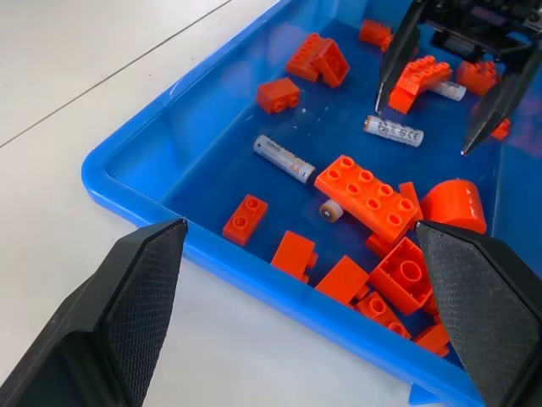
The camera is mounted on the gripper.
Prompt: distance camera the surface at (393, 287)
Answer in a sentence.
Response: That's 180 millimetres.

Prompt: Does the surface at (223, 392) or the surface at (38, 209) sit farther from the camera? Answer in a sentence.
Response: The surface at (38, 209) is more distant.

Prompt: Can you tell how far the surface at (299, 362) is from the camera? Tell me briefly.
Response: Close to 172 millimetres.

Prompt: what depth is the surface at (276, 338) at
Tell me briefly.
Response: Looks like 177 millimetres.

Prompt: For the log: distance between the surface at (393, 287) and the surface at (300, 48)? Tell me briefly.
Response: Estimated: 224 millimetres.

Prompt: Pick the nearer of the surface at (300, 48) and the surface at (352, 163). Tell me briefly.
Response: Should be the surface at (352, 163).

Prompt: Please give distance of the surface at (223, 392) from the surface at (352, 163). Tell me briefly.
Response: Best guess: 150 millimetres.

